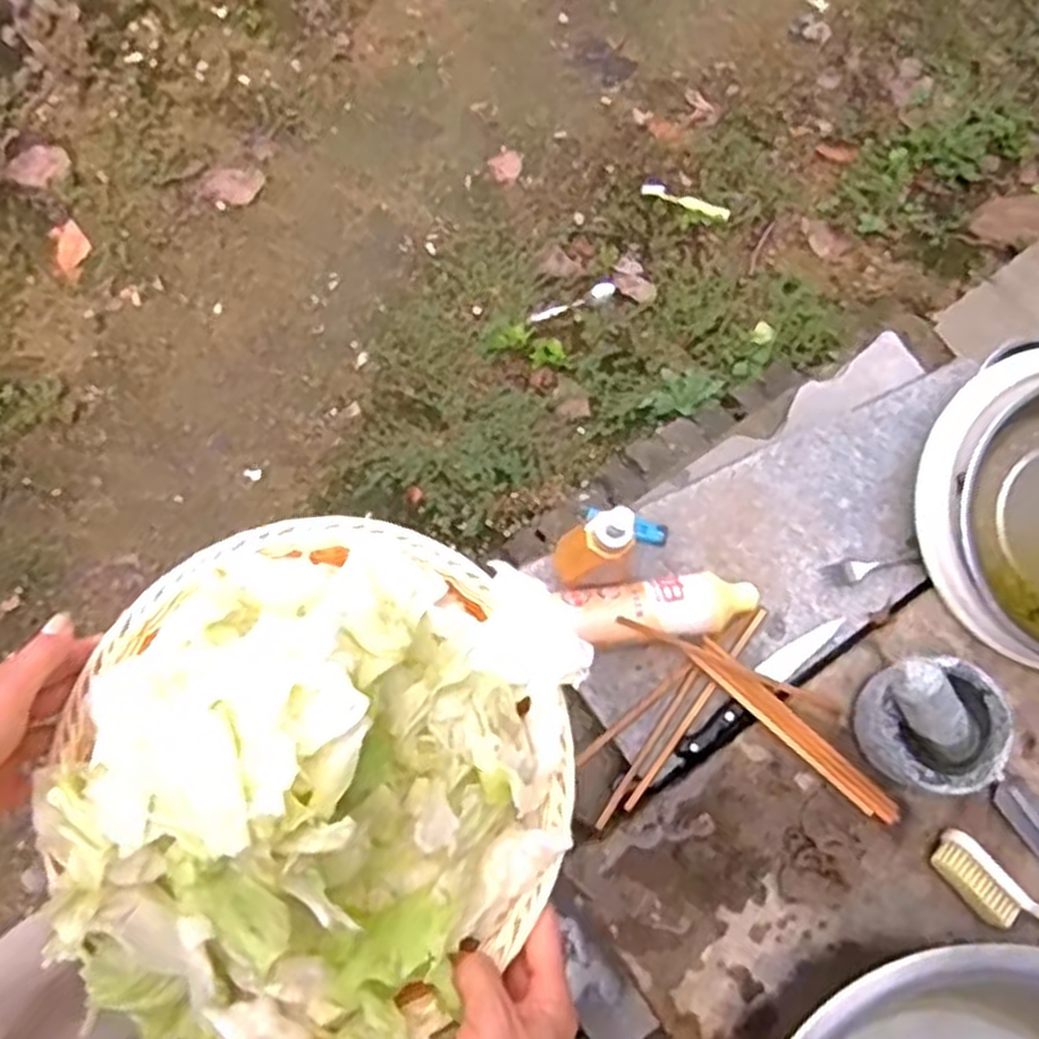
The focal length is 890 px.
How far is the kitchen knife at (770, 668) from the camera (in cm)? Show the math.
Edges: (677, 754), (839, 618)
Physical size across the view ~ 20.6 cm
Apparent size = sqrt((839 - 677)**2 + (754 - 618)**2) = 212 px
Distance from the camera = focal length * physical size / apparent size = 890 * 20.6 / 212 = 86.5 cm
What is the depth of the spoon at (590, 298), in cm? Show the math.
Edges: (529, 324), (615, 283)
Physical size across the view ~ 17.0 cm
Apparent size = sqrt((615 - 529)**2 + (324 - 283)**2) = 95 px
Distance from the camera = focal length * physical size / apparent size = 890 * 17.0 / 95 = 159.3 cm
